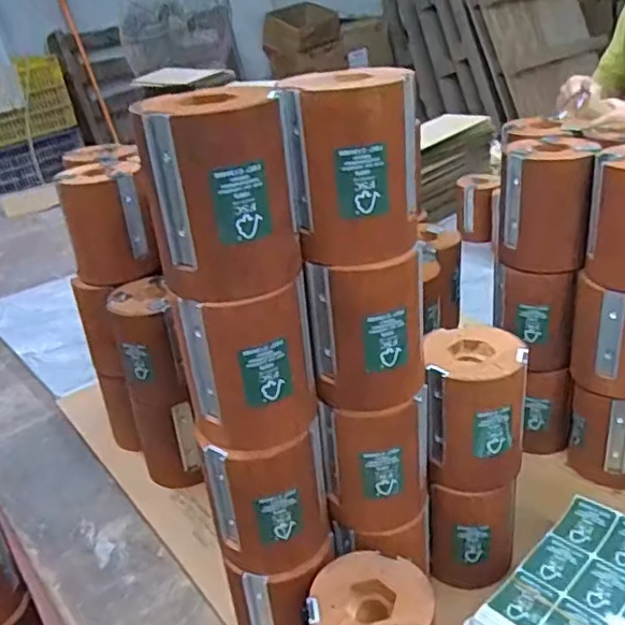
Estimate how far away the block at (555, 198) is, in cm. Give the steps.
Endpoints: (552, 137), (552, 273)
Real size ~ 12.0 cm
Size in pixels = 273 - 137 = 136 px
Focal length ~ 640 px
Distance from the camera = focal length * real size / size in pixels = 640 * 12.0 / 136 = 56.5 cm
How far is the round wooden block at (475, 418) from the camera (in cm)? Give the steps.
Endpoints: (474, 324), (481, 491)
Real size ~ 12.5 cm
Size in pixels = sqrt((481 - 474)**2 + (491 - 324)**2) = 167 px
Distance from the camera = focal length * real size / size in pixels = 640 * 12.5 / 167 = 47.9 cm
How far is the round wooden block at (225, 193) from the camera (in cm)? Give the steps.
Endpoints: (201, 89), (244, 300)
Real size ~ 11.8 cm
Size in pixels = sqrt((244 - 201)**2 + (300 - 89)**2) = 215 px
Distance from the camera = focal length * real size / size in pixels = 640 * 11.8 / 215 = 35.1 cm
